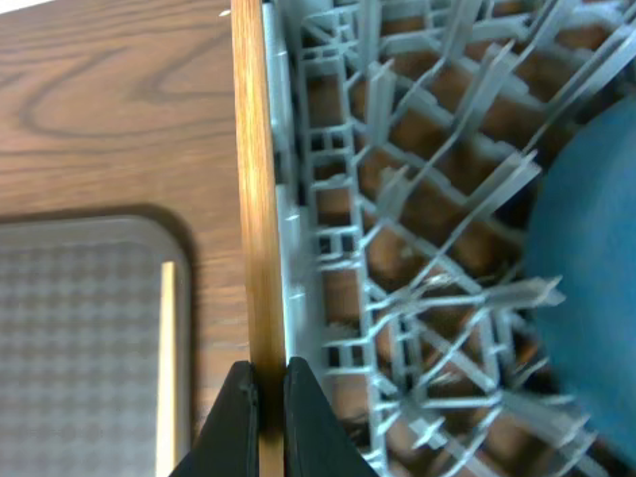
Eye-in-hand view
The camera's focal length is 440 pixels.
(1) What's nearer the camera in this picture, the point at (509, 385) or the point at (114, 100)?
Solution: the point at (509, 385)
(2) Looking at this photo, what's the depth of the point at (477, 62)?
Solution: 296 mm
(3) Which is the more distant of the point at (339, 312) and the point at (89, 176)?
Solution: the point at (89, 176)
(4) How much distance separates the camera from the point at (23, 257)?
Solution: 303 mm
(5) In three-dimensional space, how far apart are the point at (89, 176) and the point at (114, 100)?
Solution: 63 mm
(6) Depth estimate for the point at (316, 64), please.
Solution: 299 mm
